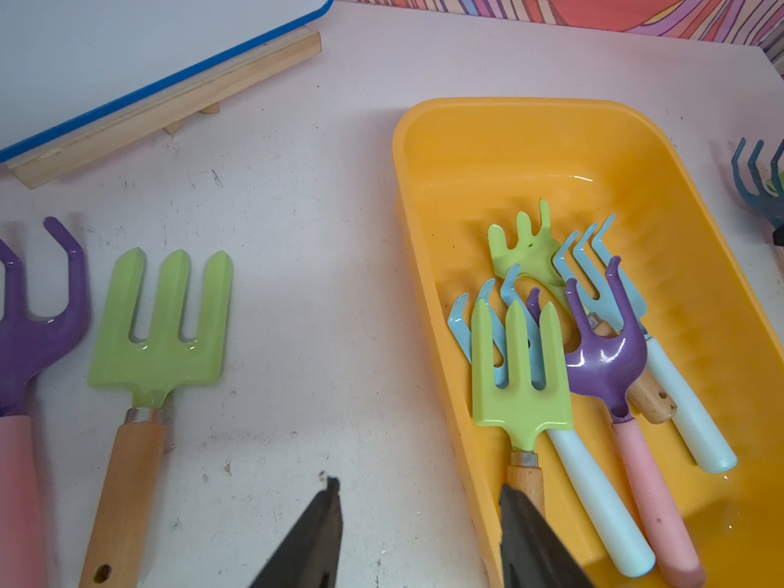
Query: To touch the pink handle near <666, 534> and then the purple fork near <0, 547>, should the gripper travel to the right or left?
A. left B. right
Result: A.
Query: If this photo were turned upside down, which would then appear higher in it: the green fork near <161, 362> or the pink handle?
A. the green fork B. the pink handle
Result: B.
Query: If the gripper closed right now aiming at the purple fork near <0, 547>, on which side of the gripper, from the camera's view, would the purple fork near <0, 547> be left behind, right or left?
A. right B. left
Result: B.
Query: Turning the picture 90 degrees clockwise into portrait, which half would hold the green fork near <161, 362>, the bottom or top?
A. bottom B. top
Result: B.
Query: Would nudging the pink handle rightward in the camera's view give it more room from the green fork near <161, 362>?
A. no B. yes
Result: B.
